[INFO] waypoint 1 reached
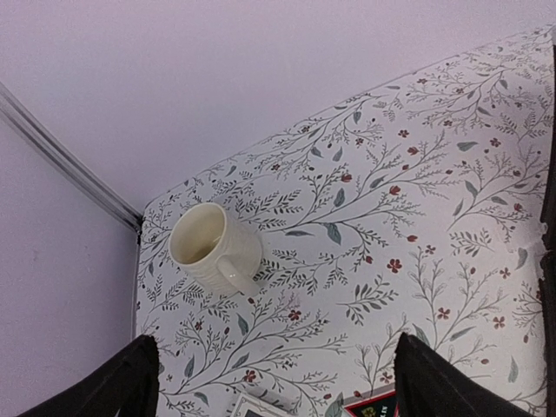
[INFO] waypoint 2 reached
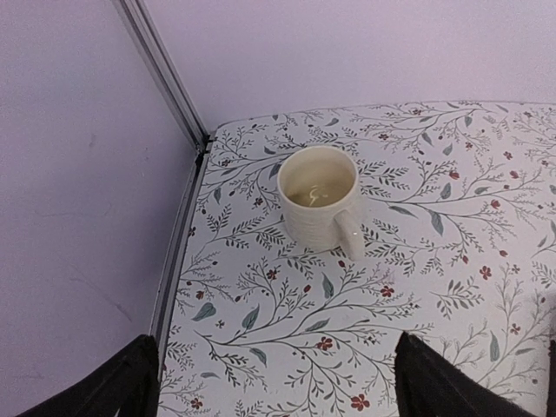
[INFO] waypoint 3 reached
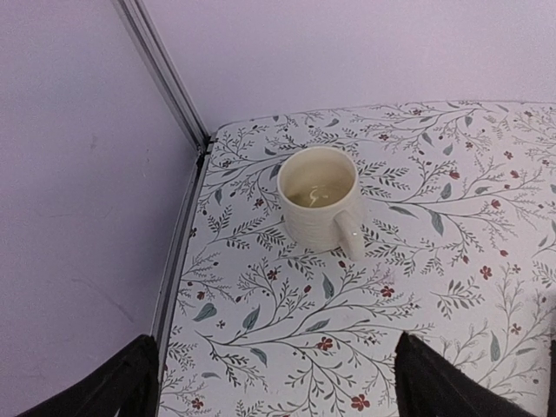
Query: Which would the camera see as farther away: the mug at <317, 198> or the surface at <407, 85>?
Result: surface at <407, 85>
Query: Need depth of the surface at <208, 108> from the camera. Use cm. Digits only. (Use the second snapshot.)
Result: 52.3
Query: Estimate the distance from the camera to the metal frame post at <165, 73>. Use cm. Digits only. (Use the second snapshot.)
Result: 43.5
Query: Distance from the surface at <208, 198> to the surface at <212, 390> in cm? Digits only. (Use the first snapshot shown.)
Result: 31.8
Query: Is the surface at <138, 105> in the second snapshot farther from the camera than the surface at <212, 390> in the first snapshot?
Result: Yes.
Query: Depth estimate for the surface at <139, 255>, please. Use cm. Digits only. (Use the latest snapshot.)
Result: 39.1
